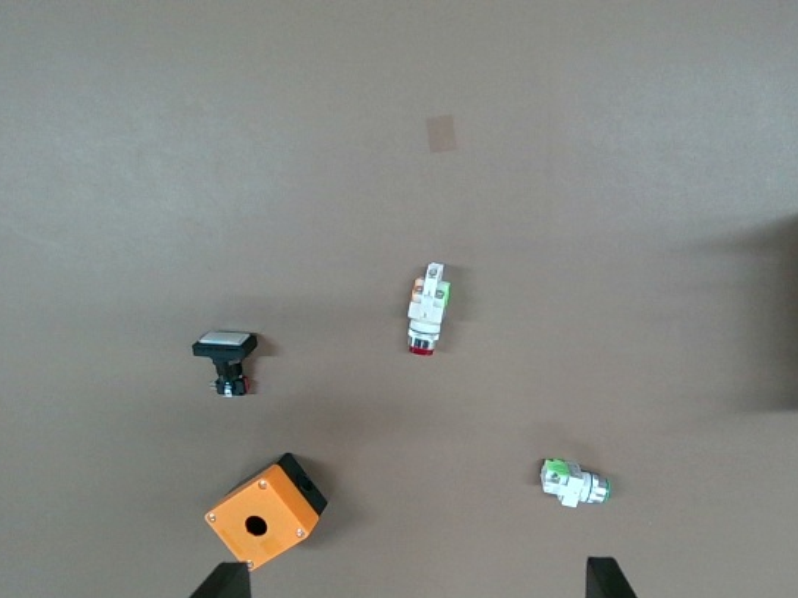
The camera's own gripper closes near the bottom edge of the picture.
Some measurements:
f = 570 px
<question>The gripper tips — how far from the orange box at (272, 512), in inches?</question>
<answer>16.1 inches</answer>
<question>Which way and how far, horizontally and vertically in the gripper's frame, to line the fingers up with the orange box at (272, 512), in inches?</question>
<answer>6.5 inches left, 4.5 inches down</answer>
